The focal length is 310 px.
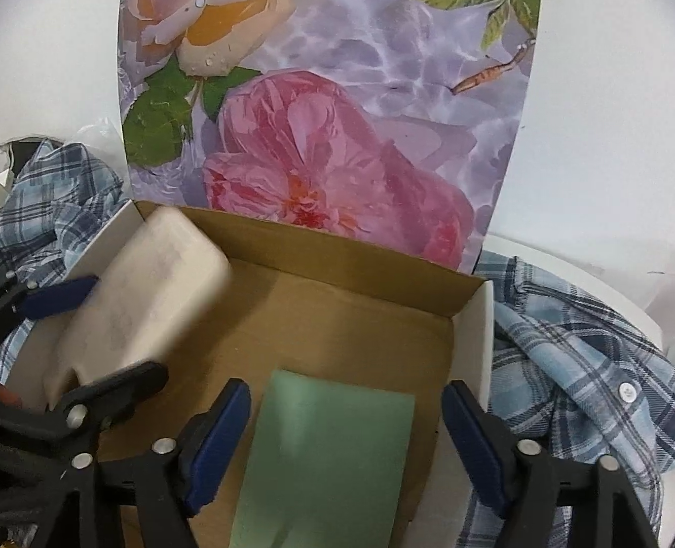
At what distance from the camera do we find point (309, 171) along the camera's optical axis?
0.549ft

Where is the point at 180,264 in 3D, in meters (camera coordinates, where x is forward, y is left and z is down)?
(0.130, 0.072, -0.006)

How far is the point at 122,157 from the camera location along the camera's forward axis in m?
0.295

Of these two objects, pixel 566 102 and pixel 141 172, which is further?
pixel 141 172

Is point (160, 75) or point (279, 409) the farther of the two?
point (160, 75)

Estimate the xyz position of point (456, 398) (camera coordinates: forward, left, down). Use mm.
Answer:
(95, -41, 42)

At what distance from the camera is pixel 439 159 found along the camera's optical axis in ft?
0.445

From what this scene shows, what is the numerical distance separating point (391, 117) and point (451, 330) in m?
0.114

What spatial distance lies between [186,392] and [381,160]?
0.510 feet

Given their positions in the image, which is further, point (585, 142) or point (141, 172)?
point (141, 172)

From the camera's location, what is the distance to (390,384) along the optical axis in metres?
0.143

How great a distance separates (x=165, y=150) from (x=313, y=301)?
16.4 cm

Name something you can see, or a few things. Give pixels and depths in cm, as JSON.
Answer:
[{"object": "green soft sheet", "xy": [325, 480], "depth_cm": 11.0}, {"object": "case", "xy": [142, 313], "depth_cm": 12.4}, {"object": "box floor", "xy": [345, 318], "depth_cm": 16.6}]

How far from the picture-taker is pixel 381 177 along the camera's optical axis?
0.153m

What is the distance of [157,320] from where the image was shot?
0.393 ft

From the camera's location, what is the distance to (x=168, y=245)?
0.450ft

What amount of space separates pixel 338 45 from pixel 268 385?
16.7 cm

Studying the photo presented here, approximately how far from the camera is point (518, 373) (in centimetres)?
12.8
